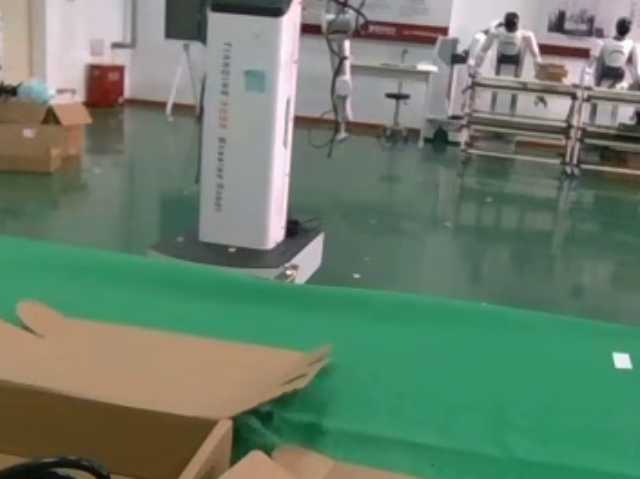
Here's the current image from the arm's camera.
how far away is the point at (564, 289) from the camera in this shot Roughly 3285 mm.
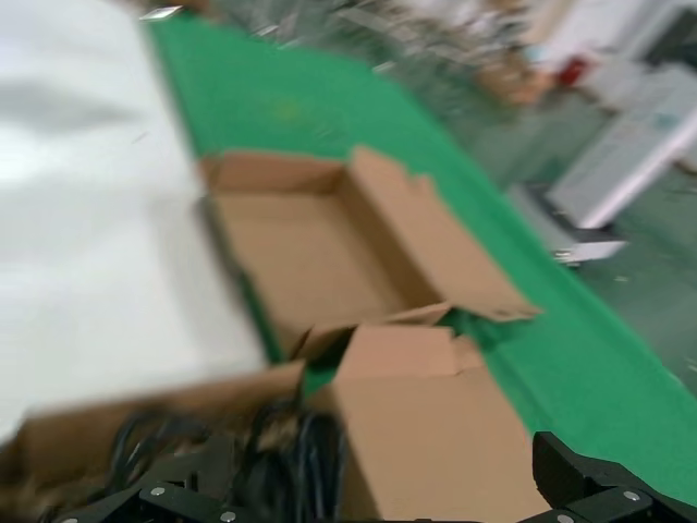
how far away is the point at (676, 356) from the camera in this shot Roughly 2450 mm.
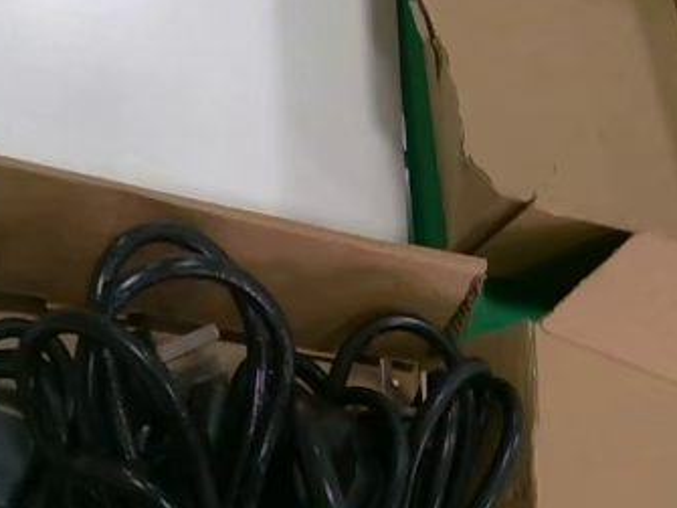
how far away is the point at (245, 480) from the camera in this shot Roughly 218 mm.
